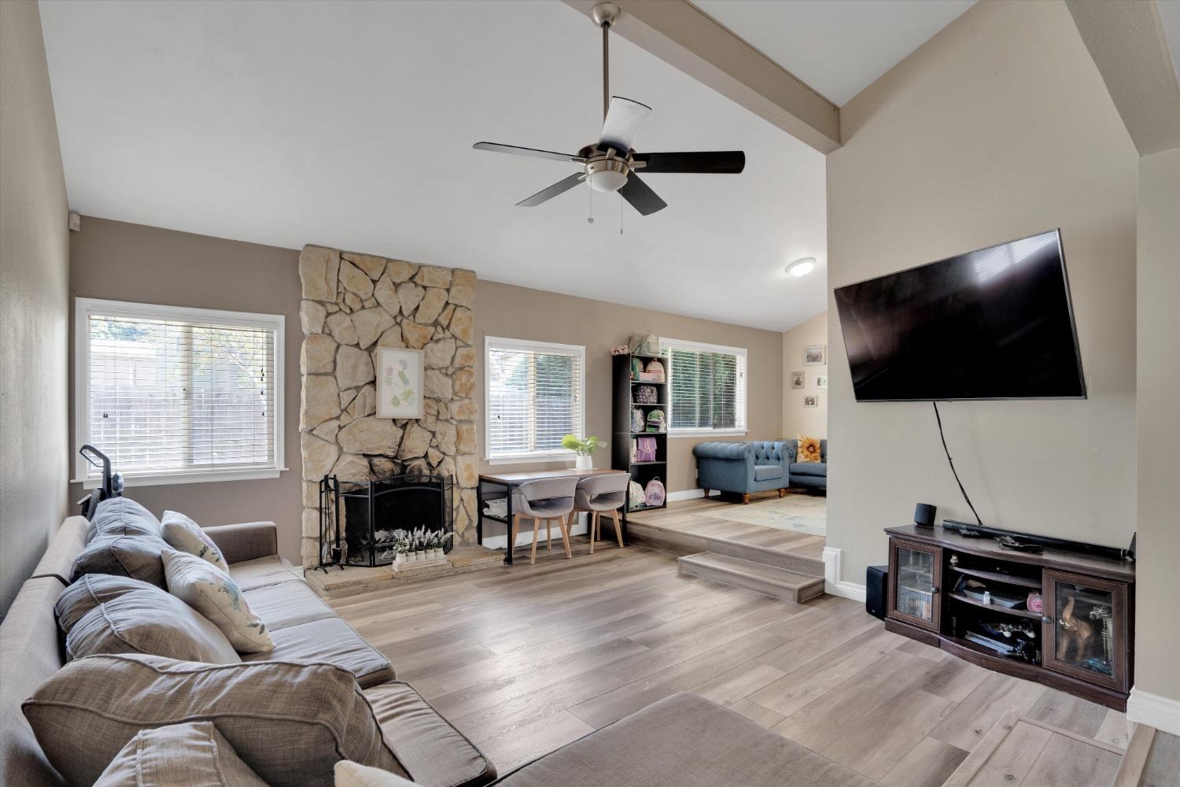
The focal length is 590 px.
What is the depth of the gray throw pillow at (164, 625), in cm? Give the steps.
Edge pixels: (65, 653), (239, 656)
True size ≈ 38.9 cm
Size in the image = √((239 − 65)² + (656 − 653)²) = 174 px
Depth = focal length × true size / size in the image = 590 × 38.9 / 174 = 131.9 cm
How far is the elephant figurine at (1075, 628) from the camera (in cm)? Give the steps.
Edge pixels: (1070, 596), (1064, 660)
True size ≈ 29.8 cm
Size in the image = √((1070 − 1064)² + (660 − 596)²) = 64 px
Depth = focal length × true size / size in the image = 590 × 29.8 / 64 = 274.7 cm
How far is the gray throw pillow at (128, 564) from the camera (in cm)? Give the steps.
Edge pixels: (74, 563), (164, 574)
True size ≈ 29.3 cm
Size in the image = √((164 − 74)² + (574 − 563)²) = 91 px
Depth = focal length × true size / size in the image = 590 × 29.3 / 91 = 190.0 cm
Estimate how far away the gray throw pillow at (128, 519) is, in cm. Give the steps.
Edge pixels: (88, 527), (160, 524)
True size ≈ 29.7 cm
Size in the image = √((160 − 88)² + (527 − 524)²) = 72 px
Depth = focal length × true size / size in the image = 590 × 29.7 / 72 = 243.4 cm
